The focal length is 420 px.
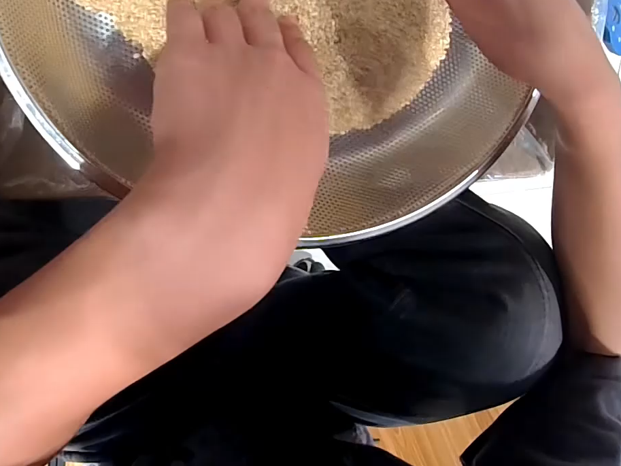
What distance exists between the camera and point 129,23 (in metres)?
0.231

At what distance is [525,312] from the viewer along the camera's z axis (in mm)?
241

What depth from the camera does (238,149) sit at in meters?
0.140

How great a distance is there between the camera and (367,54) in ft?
0.944

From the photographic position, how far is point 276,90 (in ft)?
0.541

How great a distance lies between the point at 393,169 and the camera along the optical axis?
273mm
